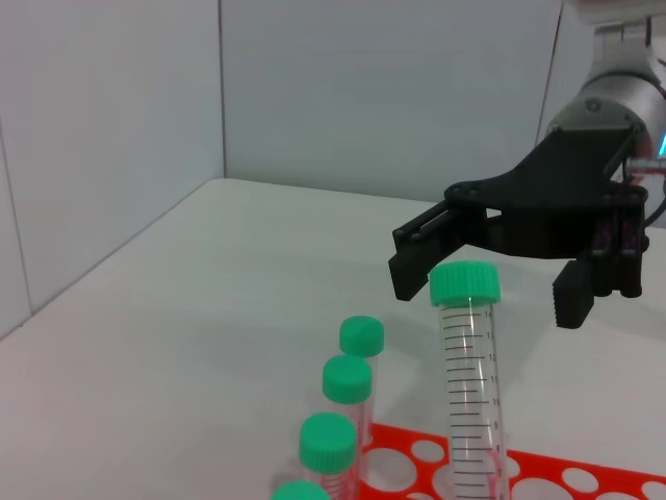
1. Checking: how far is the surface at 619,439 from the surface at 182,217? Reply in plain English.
That's roughly 473 millimeters.
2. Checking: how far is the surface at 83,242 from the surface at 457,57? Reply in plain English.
That's roughly 445 millimeters.
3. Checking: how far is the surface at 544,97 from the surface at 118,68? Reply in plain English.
That's roughly 457 millimeters.
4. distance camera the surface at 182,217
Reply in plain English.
693 millimeters.
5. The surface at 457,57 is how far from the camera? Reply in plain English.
Roughly 717 millimeters from the viewpoint.
